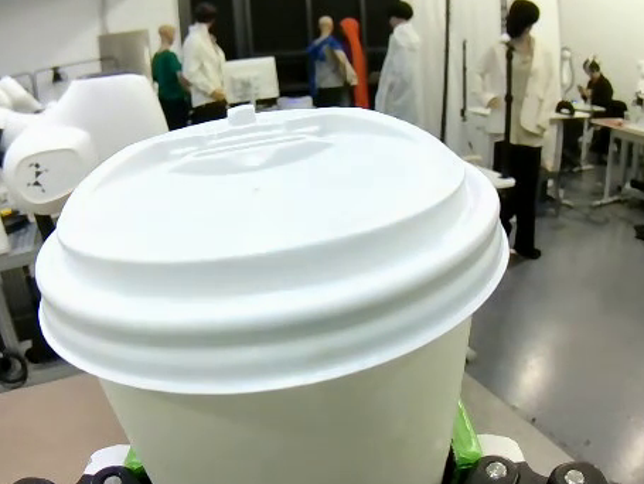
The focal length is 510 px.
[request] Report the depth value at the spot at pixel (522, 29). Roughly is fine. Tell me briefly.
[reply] Along the camera's viewing axis, the spot at pixel (522, 29) is 9 feet out.
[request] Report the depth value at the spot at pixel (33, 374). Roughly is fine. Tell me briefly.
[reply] Along the camera's viewing axis, the spot at pixel (33, 374) is 7 feet out.
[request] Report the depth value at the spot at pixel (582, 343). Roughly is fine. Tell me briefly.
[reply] Along the camera's viewing axis, the spot at pixel (582, 343) is 9 feet out.
